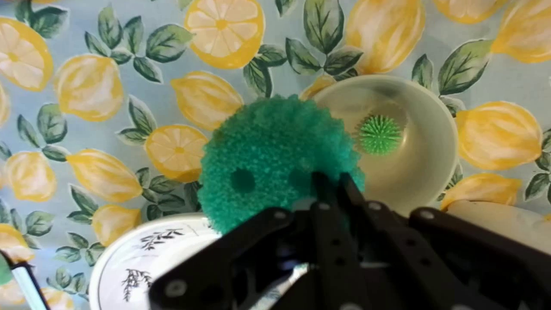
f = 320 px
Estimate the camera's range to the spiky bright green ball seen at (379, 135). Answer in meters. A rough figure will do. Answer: approximately 0.32 meters
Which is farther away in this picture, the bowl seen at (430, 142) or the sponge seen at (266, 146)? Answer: the bowl
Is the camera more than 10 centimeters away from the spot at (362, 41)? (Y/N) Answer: Y
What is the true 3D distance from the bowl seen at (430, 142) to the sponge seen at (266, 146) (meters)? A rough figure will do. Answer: approximately 0.21 meters
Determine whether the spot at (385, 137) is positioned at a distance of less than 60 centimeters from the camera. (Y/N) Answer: Y
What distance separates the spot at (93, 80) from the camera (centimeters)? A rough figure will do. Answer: approximately 35 centimeters
